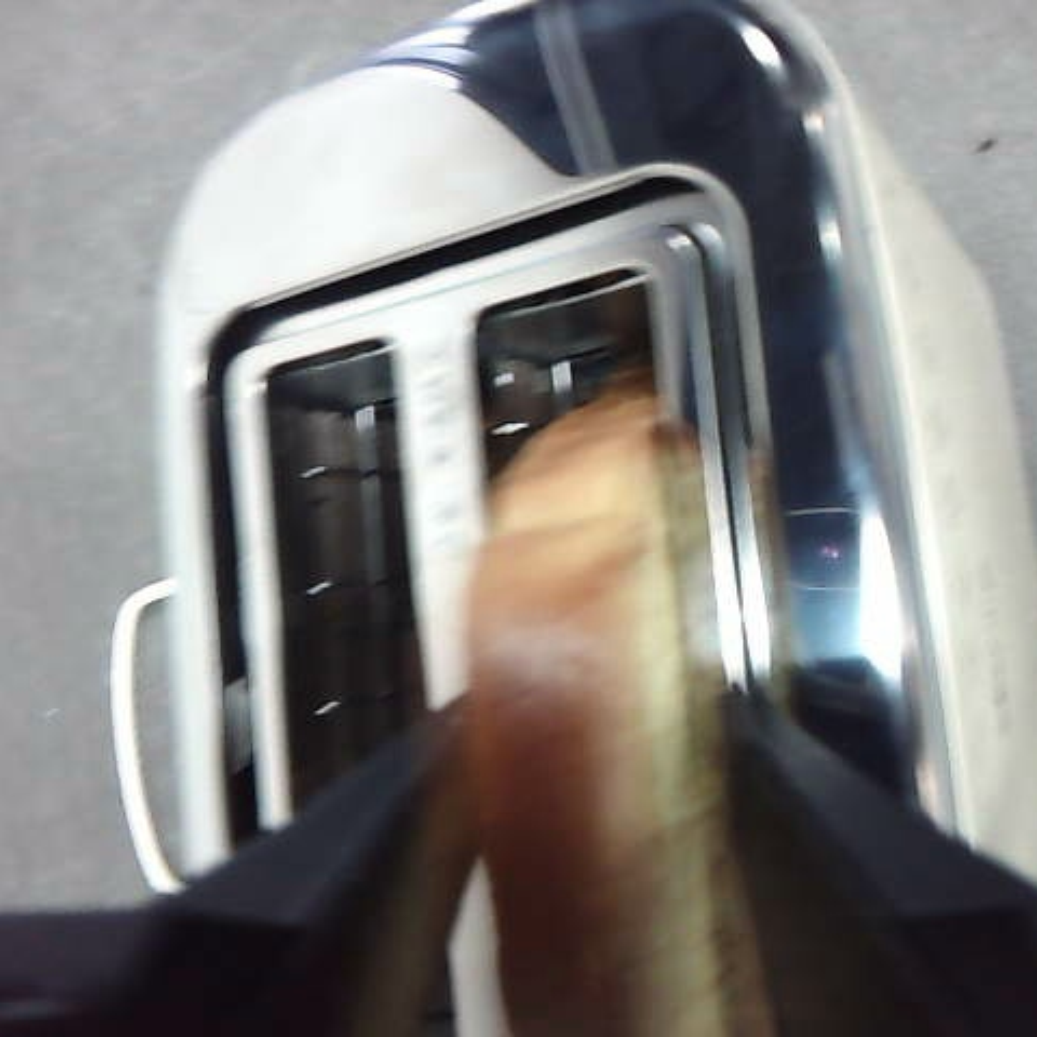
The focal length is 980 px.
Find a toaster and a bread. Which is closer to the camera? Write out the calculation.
Toaster: pixel (547, 195), depth ≈ 16.7 cm
Bread: pixel (595, 735), depth ≈ 11.6 cm
Compare the depths: 11.6 < 16.7
Closer: bread
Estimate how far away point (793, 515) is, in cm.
14.5
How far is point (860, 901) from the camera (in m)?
0.081
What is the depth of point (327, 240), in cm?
19.1
